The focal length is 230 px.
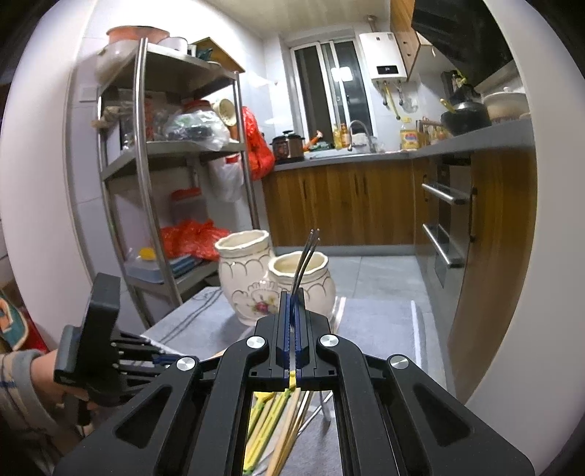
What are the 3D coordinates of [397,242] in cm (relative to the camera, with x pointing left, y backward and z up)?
(-80.6, -162.5, -0.4)

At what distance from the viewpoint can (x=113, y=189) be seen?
27.02 inches

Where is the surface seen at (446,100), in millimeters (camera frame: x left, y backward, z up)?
(-1315, -1308, 1207)

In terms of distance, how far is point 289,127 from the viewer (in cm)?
202.6

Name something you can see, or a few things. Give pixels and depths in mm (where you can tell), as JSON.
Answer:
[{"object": "steel shelf rack", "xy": [139, 183], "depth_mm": 504}, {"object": "holder", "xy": [241, 293], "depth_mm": 303}, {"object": "silver fork", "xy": [305, 256]}]

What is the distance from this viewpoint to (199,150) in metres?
0.691

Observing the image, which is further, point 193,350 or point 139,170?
point 139,170

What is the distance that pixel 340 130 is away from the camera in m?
2.043

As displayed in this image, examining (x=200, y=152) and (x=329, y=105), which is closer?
(x=200, y=152)

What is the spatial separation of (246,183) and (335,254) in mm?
1065

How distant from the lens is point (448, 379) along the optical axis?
0.522 m

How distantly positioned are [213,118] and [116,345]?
780mm

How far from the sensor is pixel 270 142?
200.6cm

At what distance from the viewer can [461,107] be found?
2.269ft

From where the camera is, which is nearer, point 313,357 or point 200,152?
point 313,357

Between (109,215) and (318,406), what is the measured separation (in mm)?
932

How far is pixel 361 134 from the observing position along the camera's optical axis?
1.897m

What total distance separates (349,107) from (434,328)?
213.0 cm
